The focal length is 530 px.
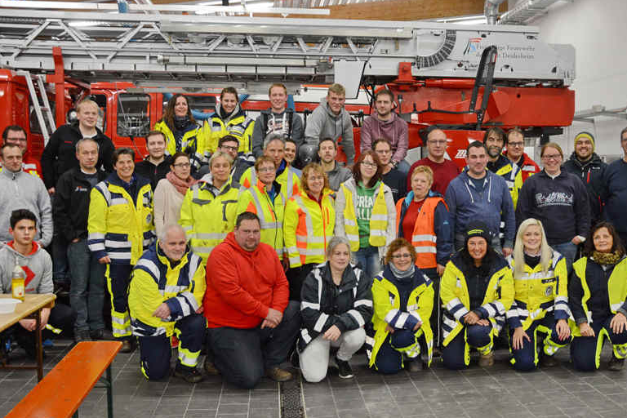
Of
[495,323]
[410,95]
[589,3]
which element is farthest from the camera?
[589,3]

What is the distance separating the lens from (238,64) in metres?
6.57

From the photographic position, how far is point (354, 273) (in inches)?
183

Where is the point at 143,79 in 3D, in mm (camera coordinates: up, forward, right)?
(1674, 6847, -2200)

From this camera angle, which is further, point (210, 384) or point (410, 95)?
point (410, 95)

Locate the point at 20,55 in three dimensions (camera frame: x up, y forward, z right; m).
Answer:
(1.84, 6.33, -3.49)

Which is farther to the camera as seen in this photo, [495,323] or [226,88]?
[226,88]

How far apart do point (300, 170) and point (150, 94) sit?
15.2 feet

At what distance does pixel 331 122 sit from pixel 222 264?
235cm

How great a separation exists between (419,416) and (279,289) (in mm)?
1542

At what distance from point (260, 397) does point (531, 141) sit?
5.99 meters

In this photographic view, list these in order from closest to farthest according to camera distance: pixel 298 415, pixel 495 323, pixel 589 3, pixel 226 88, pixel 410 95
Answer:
1. pixel 298 415
2. pixel 495 323
3. pixel 226 88
4. pixel 410 95
5. pixel 589 3

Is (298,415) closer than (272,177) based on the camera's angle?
Yes

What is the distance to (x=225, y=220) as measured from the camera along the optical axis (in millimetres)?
4942

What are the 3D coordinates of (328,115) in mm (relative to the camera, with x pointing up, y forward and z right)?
(1061, 5985, 172)

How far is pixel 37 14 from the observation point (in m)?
6.19

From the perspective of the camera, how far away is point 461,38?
6997 millimetres

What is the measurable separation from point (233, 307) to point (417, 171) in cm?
208

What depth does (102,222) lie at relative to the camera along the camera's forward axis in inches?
202

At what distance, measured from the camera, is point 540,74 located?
7.20m

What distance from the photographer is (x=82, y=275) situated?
5289 mm

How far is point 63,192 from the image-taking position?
5267mm

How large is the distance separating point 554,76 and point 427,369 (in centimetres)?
468
